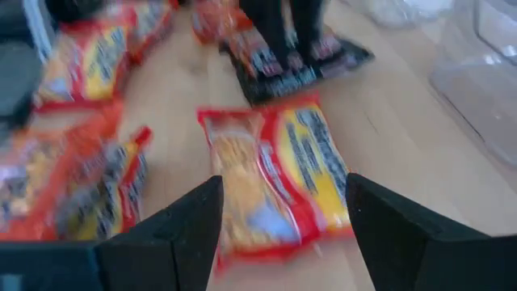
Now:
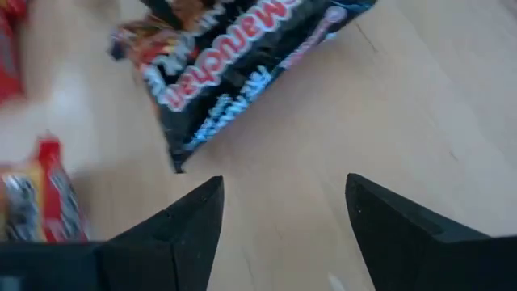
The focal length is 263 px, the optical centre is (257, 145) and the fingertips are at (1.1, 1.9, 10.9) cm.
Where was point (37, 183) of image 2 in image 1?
[129, 154]
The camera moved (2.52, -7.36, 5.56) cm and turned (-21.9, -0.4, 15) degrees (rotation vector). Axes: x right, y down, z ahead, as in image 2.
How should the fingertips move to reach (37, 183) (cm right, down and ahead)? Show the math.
In image 1: (129, 154)
Lens distortion: small
Without the rotation = (129, 154) rotated by (21.9, 0.4, -15) degrees = (120, 86)
Disparity in y = 86 - 183 = -97 px
Pixels from centre = 86 - 145 = -59 px
Depth = (focal length × move down - pixels from centre × move ahead) / disparity = (263 × (-7.36) - (-59) × 5.56) / (-97) = (-1935.68 - (-328.04)) / (-97) = -1607.64 / (-97) = 16.6 cm
Right of the camera ≈ -14.1 cm
Down from the camera ≈ 2.4 cm
From the fingertips = (right, down, depth) - fingertips = (-14.1, 2.4, 16.6) - (1.1, 1.9, 10.9) = (-15.2, 0.5, 5.7) cm
Between the fingers? no
